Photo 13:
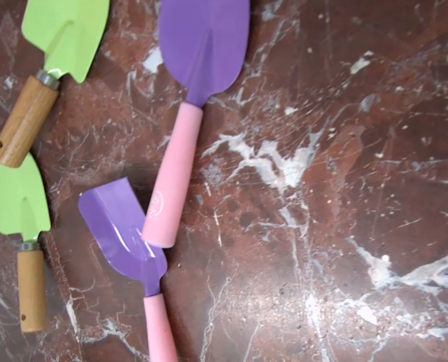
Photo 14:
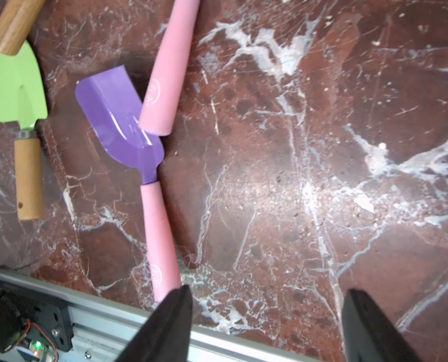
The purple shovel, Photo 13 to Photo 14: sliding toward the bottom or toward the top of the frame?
toward the top
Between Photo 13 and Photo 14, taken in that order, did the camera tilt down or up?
down
